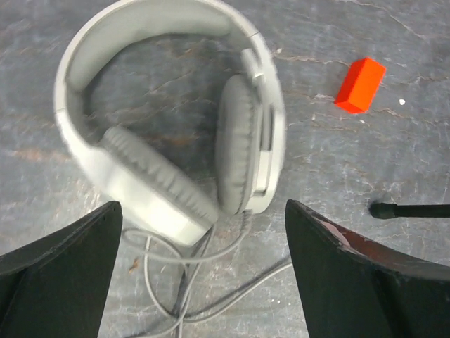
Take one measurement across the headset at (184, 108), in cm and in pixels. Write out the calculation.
Real size ≈ 17.1 cm
Endpoints: (77, 160), (274, 66)
Size in pixels = √((274 − 77)² + (160 − 66)²) = 218 px
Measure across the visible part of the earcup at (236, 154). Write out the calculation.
Real size ≈ 11.1 cm
Endpoints: (235, 213), (238, 75)
Size in pixels = √((238 − 235)² + (213 − 75)²) = 138 px
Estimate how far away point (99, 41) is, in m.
0.251
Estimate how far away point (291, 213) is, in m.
0.135
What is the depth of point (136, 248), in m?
0.307
